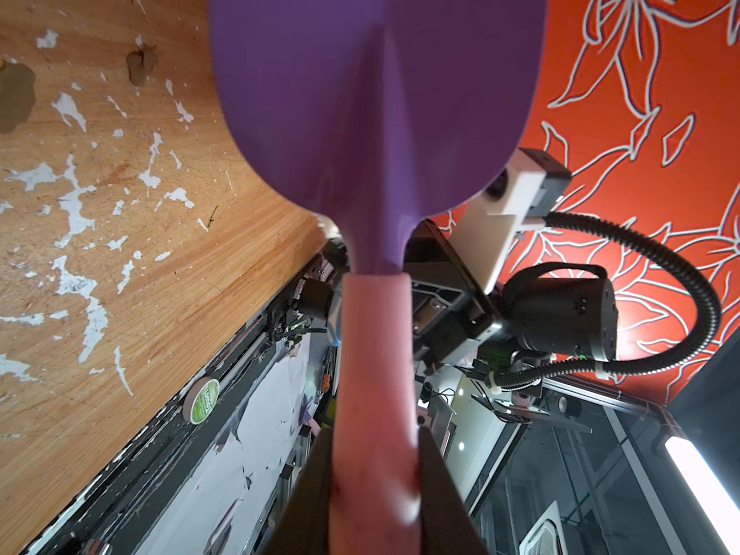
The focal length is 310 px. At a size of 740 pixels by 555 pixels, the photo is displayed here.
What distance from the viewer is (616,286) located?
2.362 feet

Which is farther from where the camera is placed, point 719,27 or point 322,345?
point 322,345

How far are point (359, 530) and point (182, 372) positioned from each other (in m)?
0.306

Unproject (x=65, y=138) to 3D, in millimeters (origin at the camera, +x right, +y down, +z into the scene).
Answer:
(-164, -70, 165)

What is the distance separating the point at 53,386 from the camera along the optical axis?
19.3 cm

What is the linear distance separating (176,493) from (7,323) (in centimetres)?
27.6

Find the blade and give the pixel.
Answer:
(377, 96)

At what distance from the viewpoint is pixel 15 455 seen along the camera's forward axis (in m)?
0.183

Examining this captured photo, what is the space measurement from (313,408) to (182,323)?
0.728 meters

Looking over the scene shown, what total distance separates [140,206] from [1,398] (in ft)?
0.410

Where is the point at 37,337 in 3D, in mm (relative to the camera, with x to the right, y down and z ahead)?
(-190, 32, 178)

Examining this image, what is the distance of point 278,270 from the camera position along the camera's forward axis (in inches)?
18.20

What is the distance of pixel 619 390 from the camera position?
32.66 inches

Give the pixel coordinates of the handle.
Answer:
[374,384]

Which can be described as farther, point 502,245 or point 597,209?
point 597,209

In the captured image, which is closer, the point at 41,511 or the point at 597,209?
the point at 41,511

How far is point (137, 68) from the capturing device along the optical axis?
192 millimetres

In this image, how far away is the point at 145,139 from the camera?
20.9 centimetres

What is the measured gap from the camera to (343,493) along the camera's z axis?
0.070m
